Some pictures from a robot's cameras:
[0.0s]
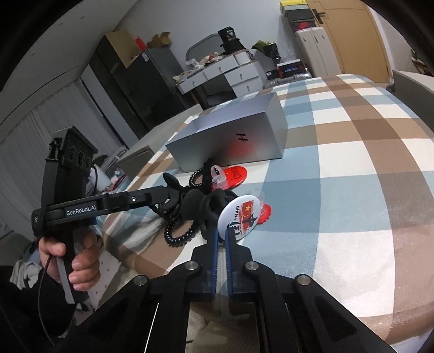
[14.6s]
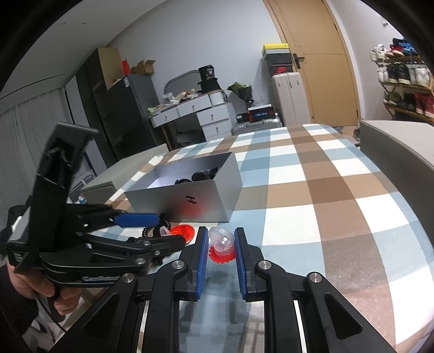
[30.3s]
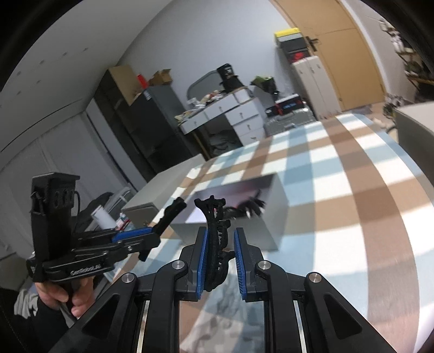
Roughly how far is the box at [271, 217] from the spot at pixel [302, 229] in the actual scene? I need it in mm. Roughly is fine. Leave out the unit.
57

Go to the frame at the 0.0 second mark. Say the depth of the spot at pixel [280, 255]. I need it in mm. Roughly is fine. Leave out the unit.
115

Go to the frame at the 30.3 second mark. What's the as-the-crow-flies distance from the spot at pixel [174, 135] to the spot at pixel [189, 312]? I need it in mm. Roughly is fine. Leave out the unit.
2122

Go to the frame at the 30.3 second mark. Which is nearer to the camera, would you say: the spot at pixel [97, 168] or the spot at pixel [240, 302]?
spot at pixel [240, 302]

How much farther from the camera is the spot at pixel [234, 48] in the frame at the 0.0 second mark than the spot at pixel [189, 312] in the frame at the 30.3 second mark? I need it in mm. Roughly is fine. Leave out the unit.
1088

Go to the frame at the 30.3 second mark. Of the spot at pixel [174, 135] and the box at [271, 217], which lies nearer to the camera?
box at [271, 217]

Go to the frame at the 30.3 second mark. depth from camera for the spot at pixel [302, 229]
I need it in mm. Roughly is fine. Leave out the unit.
206

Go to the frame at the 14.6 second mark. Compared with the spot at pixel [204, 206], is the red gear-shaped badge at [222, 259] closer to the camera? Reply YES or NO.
YES

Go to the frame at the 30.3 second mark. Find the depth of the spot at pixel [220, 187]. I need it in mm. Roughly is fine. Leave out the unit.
310

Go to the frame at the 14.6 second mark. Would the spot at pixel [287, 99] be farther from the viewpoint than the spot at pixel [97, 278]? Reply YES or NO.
YES

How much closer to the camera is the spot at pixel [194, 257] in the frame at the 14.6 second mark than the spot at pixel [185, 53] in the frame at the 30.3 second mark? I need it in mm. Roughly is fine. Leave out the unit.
1636

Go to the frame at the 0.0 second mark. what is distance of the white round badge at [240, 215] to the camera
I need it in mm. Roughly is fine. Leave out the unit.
128

